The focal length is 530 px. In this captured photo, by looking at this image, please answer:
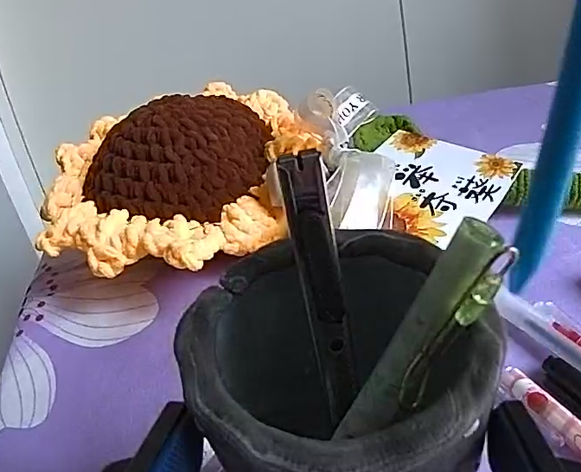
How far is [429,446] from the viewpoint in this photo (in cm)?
8.4

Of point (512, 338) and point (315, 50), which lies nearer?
point (512, 338)

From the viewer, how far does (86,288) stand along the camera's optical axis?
0.33 meters

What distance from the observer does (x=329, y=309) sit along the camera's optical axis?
0.13 meters

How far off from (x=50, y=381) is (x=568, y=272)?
287 millimetres

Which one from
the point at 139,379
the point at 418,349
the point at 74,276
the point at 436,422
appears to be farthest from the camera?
the point at 74,276

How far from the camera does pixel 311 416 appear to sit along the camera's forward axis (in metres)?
0.15

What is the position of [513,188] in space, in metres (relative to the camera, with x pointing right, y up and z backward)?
(0.132, 0.030, -0.296)

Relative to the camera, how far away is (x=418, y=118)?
0.46 metres

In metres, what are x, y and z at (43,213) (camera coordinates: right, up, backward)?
(-0.171, 0.017, -0.339)

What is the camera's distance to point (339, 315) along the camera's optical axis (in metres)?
0.13

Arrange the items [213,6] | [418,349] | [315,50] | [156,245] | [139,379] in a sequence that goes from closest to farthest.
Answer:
[418,349], [139,379], [156,245], [213,6], [315,50]

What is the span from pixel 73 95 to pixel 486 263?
641mm

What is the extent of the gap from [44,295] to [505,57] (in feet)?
2.21

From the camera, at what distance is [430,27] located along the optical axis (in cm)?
66.3

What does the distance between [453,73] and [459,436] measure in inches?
27.54

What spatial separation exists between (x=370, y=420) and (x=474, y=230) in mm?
52

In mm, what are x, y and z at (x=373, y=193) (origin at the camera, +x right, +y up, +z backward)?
(40, 21, -256)

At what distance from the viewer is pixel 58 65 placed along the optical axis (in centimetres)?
59.9

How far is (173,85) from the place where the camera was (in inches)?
25.33

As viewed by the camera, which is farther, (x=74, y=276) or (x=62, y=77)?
(x=62, y=77)

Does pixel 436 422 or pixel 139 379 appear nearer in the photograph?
pixel 436 422

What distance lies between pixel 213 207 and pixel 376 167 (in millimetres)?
99
